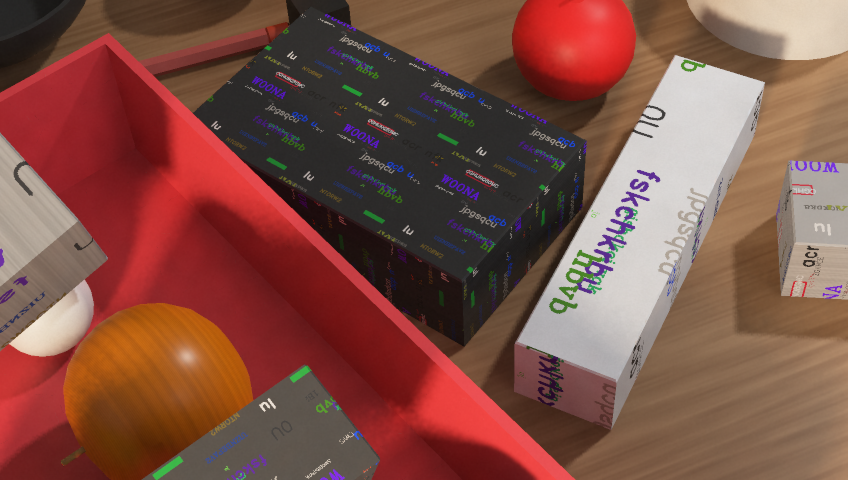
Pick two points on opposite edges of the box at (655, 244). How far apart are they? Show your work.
Real size ≈ 5.4 cm
Opposite edges: (588, 212), (692, 262)
Size in the image = √((692 - 588)² + (262 - 212)²) = 115 px
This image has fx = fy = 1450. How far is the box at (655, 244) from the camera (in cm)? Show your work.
Depth = focal length × real size / size in the image = 1450 × 5.4 / 115 = 68.1 cm
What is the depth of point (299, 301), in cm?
65.0
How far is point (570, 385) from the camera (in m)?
0.607
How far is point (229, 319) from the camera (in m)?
0.660
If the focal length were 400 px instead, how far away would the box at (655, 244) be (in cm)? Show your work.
Depth = focal length × real size / size in the image = 400 × 5.4 / 115 = 18.8 cm
